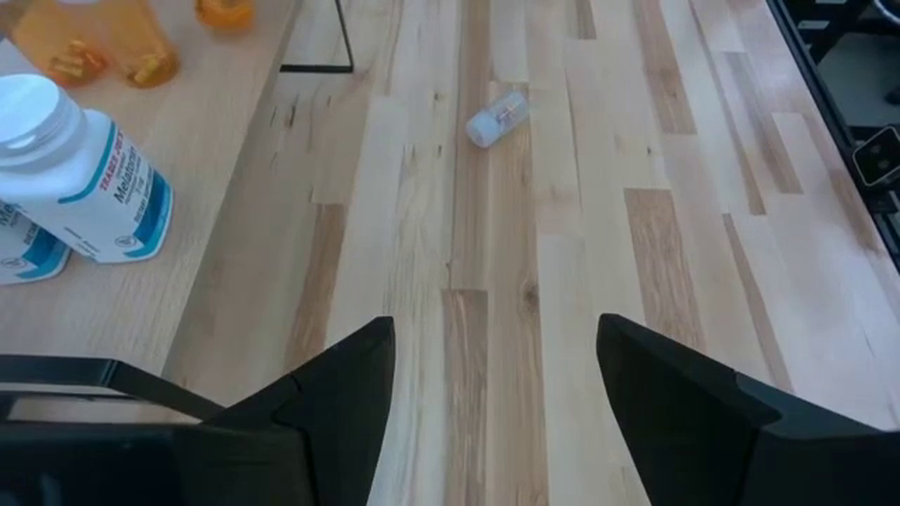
Operator: Is the gripper pointing at the small white bottle at (498, 118) tightly enough, meaning within 20 millimeters? Return a boolean.
Robot: False
Operator: To get the tool pointing straight at the orange bottle at (35, 26), which way do I go and by how much? Answer in a sentence.
Robot: The move is 258 millimeters left and 93 millimeters up.
Operator: In gripper-forward terms, how far away is the small white bottle at (498, 118) from the tips? Tell me briefly.
Robot: 394 millimeters along the approach axis.
Operator: For this image, determine the depth of the orange bottle at (35, 26). Answer in a sentence.
Robot: I'd estimate 267 millimeters.
